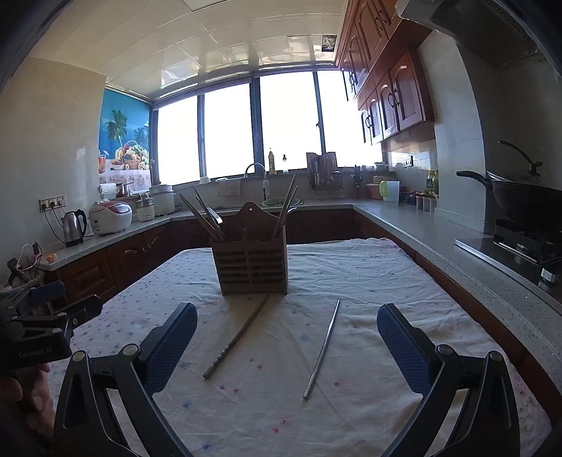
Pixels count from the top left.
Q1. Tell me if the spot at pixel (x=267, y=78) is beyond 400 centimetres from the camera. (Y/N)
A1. N.

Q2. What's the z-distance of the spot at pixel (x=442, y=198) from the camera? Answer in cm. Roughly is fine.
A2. That's 79 centimetres.

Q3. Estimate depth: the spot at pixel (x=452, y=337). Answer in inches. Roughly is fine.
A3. 9 inches or so.

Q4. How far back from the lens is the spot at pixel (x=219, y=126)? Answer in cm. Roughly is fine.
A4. Its depth is about 208 centimetres.

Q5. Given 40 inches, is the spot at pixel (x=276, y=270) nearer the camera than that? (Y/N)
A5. Y.

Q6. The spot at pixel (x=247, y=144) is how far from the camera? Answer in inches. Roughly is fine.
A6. I'd estimate 83 inches.

